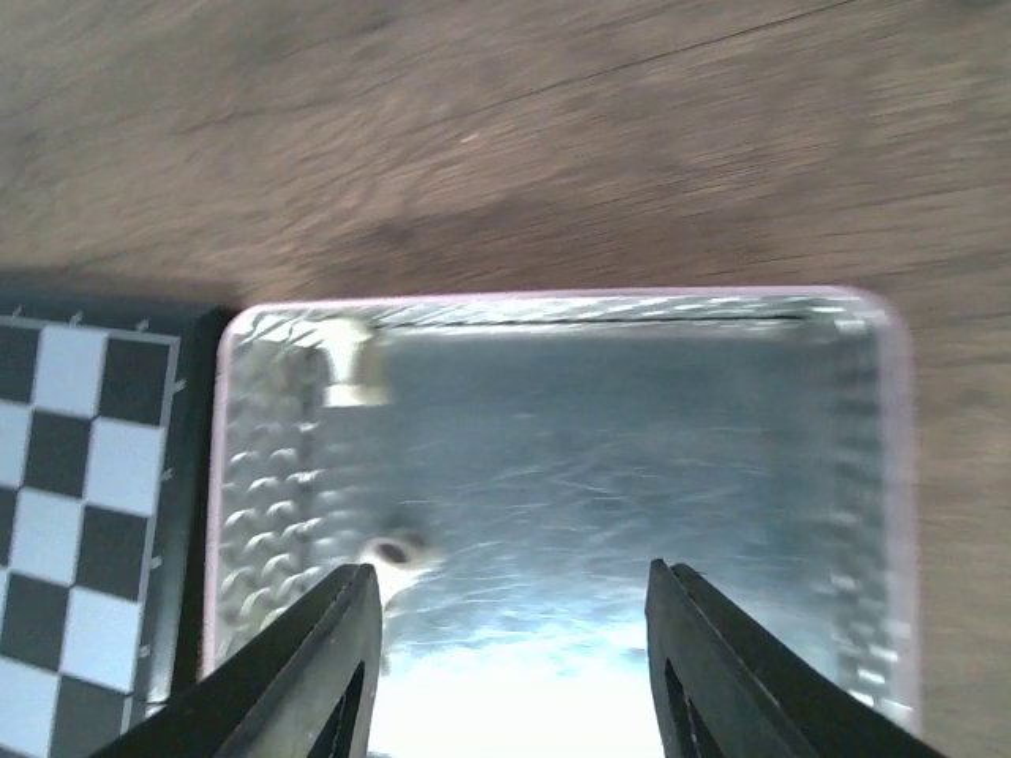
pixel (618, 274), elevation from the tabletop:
0.00 m
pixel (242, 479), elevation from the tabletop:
0.04 m
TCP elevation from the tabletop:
0.10 m
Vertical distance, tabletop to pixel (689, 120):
0.00 m
